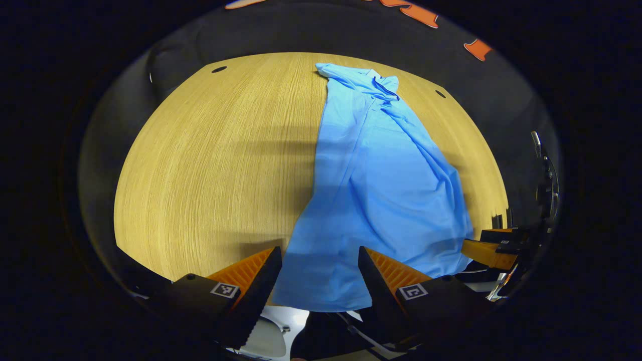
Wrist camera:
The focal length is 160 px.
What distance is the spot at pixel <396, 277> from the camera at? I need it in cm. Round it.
Close to 9 cm.
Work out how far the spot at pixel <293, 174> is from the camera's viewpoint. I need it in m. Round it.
Somewhere near 0.21 m.
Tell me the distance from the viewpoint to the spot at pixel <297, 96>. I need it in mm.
The camera is 276 mm from the spot at pixel <297, 96>.
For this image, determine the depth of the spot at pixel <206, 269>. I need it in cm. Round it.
That's 14 cm.
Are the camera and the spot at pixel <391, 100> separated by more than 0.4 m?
No.
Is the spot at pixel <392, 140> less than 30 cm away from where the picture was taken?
Yes.
